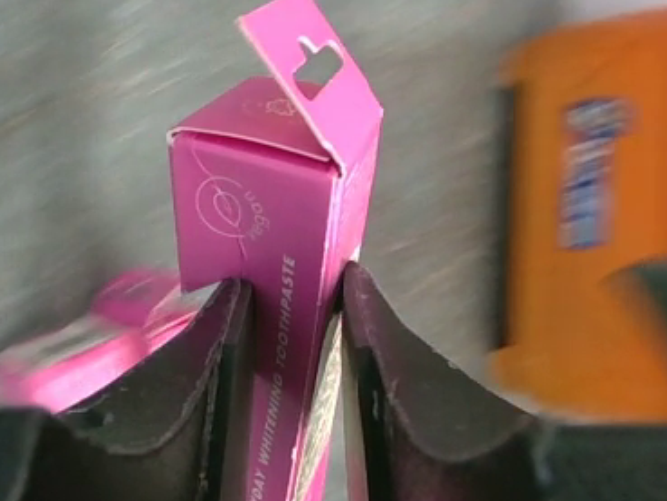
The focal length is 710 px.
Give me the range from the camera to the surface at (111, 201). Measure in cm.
29.8 cm
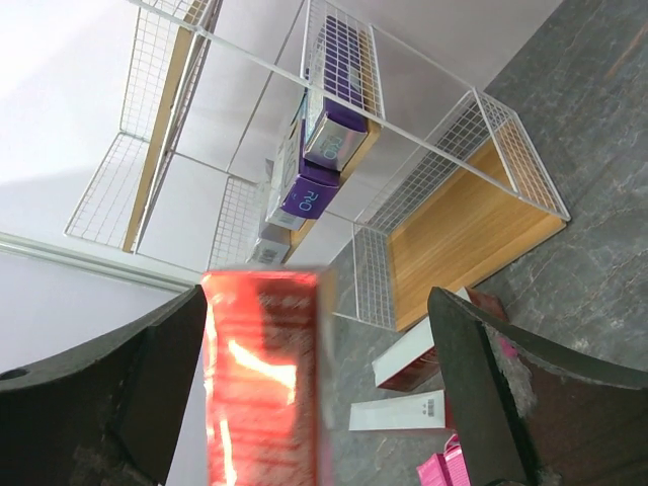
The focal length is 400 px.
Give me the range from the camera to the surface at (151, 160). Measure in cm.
36.1 cm
